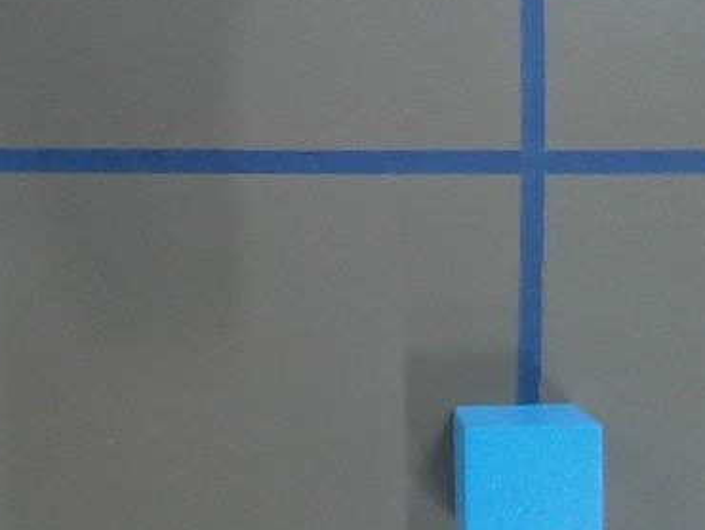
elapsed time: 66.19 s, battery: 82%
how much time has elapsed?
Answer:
66.19 s
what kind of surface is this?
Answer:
a plain grey surface with tape lines
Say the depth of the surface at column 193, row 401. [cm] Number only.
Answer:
37.4
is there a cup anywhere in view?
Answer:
no, there isn't
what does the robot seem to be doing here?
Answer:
maybe lining up to pick something up
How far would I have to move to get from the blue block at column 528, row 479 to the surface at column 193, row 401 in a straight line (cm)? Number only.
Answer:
14.3
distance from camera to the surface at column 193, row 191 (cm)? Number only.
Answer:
37.3
